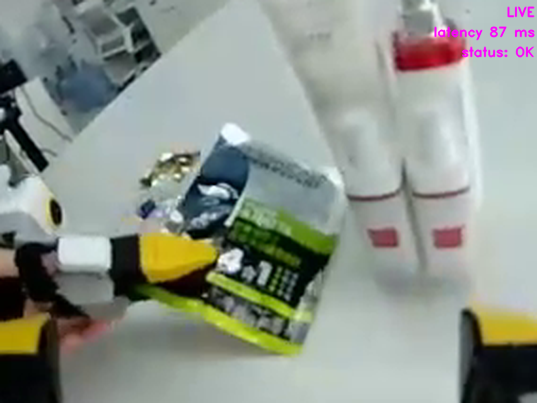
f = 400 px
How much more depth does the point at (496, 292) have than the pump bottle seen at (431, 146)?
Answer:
4.1 cm.
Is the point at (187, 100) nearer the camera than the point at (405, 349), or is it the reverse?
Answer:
The point at (405, 349).
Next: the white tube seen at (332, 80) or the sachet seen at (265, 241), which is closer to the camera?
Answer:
The white tube.
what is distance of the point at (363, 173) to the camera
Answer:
17.2 cm.
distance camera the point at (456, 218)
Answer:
16.9 cm.
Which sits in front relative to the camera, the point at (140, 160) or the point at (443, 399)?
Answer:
The point at (443, 399).
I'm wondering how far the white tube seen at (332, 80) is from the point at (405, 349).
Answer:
15.2 cm.
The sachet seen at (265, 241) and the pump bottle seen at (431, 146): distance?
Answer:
12.6 cm.
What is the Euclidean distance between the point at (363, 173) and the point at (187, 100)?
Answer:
48.3 cm.
